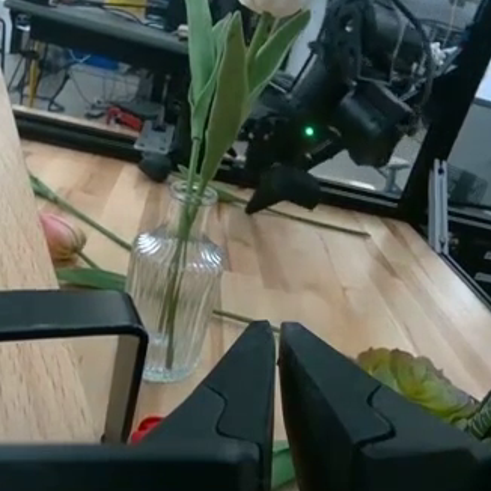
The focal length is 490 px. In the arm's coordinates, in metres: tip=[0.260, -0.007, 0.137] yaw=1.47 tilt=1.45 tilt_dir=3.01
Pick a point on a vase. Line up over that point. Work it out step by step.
Vase: pixel (176, 261)
Spot straight below the gripper: (258, 399)
Offset right in the image ≈ -0.027 m
Offset up in the image ≈ 0.194 m
Image right, in the arm's axes = (cos(yaw), sin(yaw)) = (cos(1.47), sin(1.47)) = (0.101, 0.995)
Image up, in the arm's axes = (-sin(yaw), cos(yaw)) = (-0.995, 0.101)
Move = offset right × image right + offset up × image up = -0.027 × (0.101, 0.995) + 0.194 × (-0.995, 0.101) = (-0.196, -0.007) m
Goal = tip + move = (0.260, -0.007) + (-0.196, -0.007) = (0.064, -0.014) m
Length of the move = √((-0.196)² + (-0.007)²) = 0.196 m
Lined up already (within 0.02 m)? 0.196 ≥ 0.02, so no
